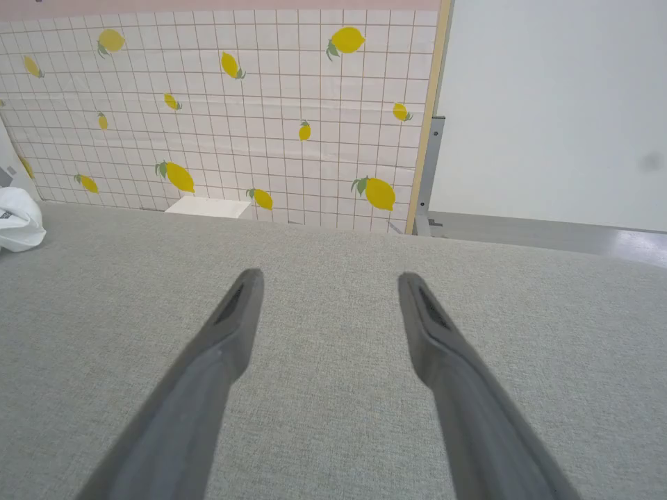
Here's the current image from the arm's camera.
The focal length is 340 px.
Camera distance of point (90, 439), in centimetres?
20.5 cm.

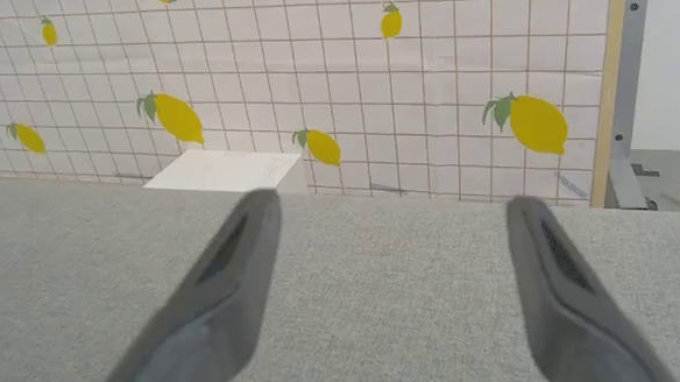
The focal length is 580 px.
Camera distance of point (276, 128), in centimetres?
93.8 cm.

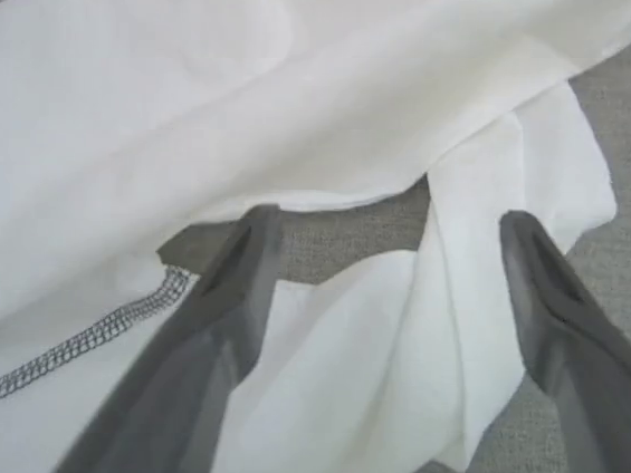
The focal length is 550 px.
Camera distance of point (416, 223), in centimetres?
17.7 cm.

